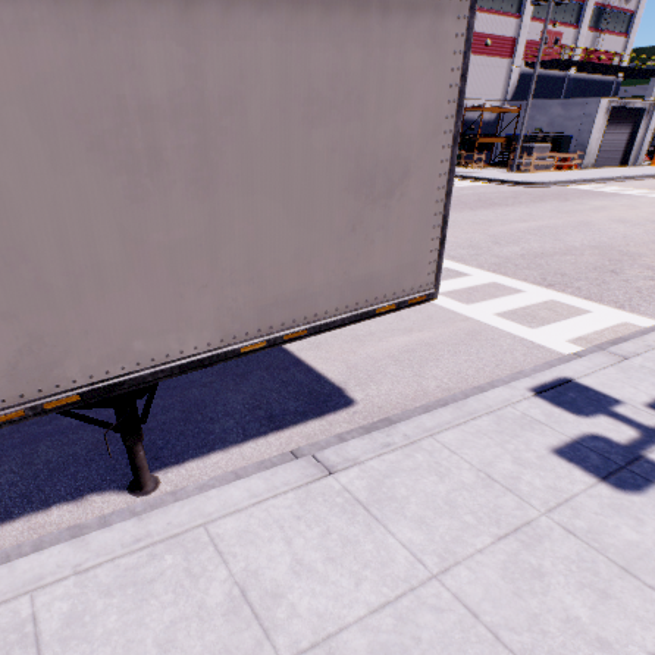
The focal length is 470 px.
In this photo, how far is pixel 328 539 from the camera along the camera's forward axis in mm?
3507

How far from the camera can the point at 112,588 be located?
9.57ft

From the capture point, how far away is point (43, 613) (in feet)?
8.84

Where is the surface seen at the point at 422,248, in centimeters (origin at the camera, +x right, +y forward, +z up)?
(92, 497, 76)

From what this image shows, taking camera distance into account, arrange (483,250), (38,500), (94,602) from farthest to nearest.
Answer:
(483,250)
(38,500)
(94,602)

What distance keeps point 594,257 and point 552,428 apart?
1035 centimetres

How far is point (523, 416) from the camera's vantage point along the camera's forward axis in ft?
17.8

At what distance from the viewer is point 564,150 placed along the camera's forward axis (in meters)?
41.5

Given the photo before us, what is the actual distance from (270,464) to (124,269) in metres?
2.40

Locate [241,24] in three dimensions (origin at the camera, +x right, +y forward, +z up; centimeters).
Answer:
(-58, 325, 197)

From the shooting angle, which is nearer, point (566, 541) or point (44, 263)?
point (44, 263)

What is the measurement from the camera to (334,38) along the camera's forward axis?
3.68 metres

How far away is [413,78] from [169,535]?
4.18 metres

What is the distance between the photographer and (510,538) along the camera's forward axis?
3.70 m

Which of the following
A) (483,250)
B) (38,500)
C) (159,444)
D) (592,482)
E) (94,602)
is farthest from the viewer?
(483,250)

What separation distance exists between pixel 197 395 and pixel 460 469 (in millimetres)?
3257

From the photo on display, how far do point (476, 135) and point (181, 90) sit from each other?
44.2 m

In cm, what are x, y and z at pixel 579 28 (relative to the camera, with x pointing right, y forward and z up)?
(2168, 4699, 2584)

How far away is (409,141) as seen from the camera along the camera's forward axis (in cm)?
441

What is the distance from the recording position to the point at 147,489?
4158mm

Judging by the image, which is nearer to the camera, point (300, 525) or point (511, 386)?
point (300, 525)

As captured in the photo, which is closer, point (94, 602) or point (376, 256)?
point (94, 602)

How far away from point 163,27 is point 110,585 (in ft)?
11.9
